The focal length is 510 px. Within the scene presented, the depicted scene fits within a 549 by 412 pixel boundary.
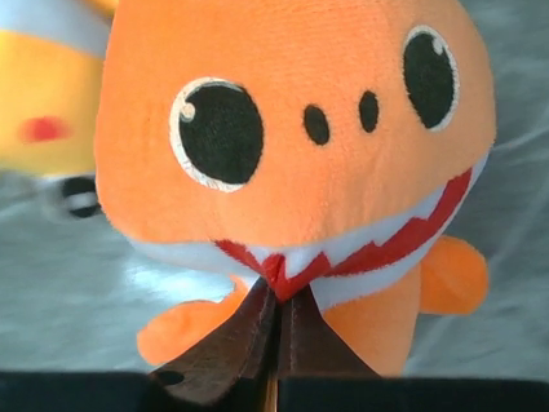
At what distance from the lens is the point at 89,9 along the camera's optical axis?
0.784 ft

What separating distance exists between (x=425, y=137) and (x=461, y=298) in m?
0.091

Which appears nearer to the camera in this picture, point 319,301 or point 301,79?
point 301,79

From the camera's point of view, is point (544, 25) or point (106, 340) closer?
point (544, 25)

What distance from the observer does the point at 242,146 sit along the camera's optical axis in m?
0.109

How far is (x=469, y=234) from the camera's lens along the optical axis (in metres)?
0.265

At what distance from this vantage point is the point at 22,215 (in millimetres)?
307

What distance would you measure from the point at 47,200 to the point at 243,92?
0.234 meters

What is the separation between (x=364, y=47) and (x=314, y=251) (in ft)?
0.146

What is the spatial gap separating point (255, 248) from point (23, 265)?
0.809 feet

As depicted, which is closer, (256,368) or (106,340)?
(256,368)

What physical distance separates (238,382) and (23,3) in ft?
0.685

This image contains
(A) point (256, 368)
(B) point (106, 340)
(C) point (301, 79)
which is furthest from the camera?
(B) point (106, 340)

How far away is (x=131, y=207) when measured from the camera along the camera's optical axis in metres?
0.122

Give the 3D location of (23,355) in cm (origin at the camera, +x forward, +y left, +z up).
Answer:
(31.5, 15.4, -9.2)

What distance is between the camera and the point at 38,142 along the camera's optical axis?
232mm

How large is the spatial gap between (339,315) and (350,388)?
116mm

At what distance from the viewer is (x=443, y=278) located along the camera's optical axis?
17.9 cm

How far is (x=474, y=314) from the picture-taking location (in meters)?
0.267

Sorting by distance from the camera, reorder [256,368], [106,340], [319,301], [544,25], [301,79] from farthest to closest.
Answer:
1. [106,340]
2. [544,25]
3. [319,301]
4. [301,79]
5. [256,368]

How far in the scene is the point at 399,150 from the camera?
11.1 cm

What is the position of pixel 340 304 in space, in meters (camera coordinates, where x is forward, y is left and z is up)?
(0.142, -0.019, -0.028)

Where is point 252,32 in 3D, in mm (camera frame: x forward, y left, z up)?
(107, 4, 36)
